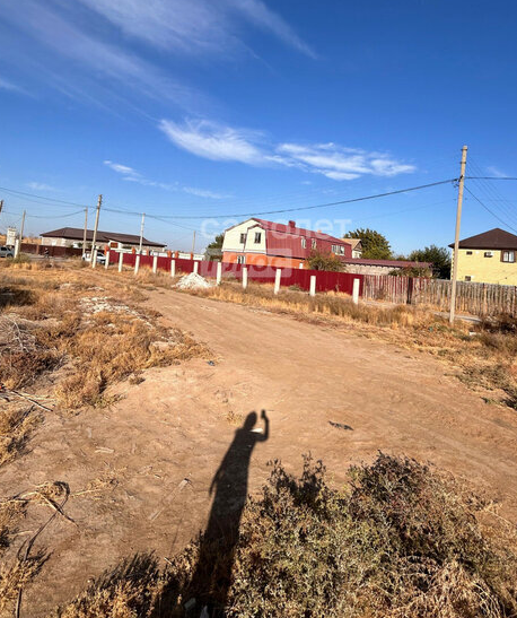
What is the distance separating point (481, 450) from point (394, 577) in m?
2.55

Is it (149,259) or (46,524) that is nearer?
(46,524)

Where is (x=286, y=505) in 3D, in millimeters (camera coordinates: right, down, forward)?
(229, 1590, 3024)

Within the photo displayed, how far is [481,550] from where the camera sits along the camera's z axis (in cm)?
252

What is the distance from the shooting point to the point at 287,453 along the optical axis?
13.4 ft

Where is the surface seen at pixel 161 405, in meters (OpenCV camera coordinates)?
(-1.35, 1.34, 5.25)

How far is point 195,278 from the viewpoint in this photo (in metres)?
23.7

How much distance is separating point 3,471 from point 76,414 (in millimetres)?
1265

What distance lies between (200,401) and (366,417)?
2.38 meters

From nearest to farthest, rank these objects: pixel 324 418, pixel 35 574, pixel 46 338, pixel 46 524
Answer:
pixel 35 574, pixel 46 524, pixel 324 418, pixel 46 338

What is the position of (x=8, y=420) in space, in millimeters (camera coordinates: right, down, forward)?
(-2847, 1268, 4331)

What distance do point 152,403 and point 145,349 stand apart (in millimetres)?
2198

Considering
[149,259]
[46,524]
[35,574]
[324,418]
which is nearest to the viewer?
[35,574]

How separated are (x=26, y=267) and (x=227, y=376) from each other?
24.8 metres

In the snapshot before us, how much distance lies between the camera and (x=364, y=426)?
4.75 m

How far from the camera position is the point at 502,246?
35141 mm

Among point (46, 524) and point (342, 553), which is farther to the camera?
point (46, 524)

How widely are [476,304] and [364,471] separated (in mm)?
18234

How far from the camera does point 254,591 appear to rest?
224cm

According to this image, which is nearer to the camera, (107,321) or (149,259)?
(107,321)

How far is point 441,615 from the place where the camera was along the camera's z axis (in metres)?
2.09

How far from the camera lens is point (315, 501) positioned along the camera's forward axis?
3.13 meters

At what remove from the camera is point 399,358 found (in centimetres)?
848
